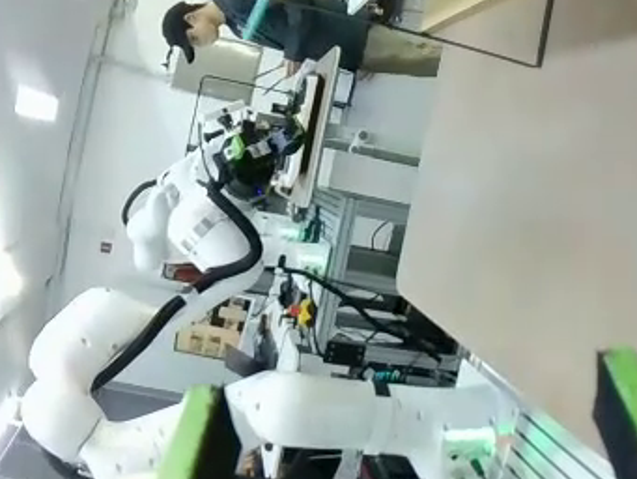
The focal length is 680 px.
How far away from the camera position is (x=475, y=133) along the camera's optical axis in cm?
95.3

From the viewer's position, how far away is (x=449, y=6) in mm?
659

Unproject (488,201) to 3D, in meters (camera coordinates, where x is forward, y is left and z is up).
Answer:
(0.871, -0.224, 0.049)

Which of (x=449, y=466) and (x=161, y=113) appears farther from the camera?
(x=161, y=113)

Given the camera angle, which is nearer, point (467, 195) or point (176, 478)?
point (176, 478)

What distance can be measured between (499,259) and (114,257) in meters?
5.143

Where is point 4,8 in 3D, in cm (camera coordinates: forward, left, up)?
(325.7, 174.1, 120.1)

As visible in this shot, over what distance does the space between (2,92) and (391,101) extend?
227.1cm

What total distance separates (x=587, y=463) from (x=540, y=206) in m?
0.332

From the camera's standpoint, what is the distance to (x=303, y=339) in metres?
2.512

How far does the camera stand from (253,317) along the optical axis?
3.292 m

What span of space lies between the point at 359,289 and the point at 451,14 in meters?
1.742

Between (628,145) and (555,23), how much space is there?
24.6 centimetres

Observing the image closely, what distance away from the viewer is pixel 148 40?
5173 mm

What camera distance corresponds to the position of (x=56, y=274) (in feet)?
18.044

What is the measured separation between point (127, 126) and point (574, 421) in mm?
5176

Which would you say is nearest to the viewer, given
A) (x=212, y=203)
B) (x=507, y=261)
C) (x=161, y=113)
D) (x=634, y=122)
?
(x=634, y=122)

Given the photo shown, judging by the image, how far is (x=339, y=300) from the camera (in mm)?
2332

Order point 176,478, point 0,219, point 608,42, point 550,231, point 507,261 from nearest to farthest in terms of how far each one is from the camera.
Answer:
point 176,478
point 608,42
point 550,231
point 507,261
point 0,219

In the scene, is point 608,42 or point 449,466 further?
point 449,466

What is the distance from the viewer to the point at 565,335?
634 millimetres

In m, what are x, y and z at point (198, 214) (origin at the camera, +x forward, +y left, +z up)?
(1.099, 0.197, 0.039)

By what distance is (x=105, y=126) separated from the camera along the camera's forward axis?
208.60 inches
